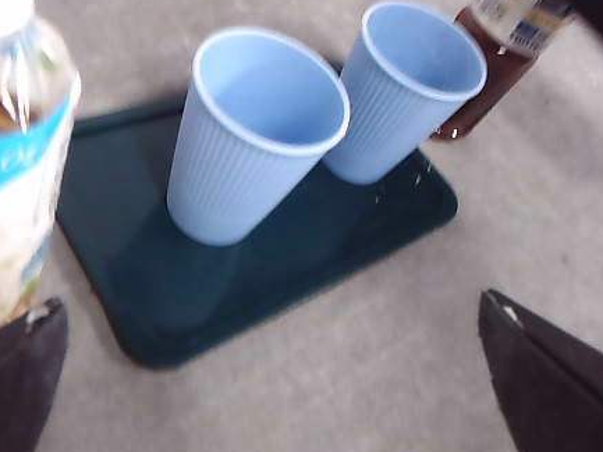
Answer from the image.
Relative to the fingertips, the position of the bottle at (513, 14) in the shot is higher.
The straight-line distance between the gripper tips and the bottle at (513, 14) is 13.5 in.
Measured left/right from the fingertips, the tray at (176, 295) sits 2.2 in to the left.
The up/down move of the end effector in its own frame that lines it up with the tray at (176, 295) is 4.7 in down.
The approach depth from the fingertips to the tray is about 7.6 in.
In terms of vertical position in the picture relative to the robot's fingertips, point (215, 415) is further down.
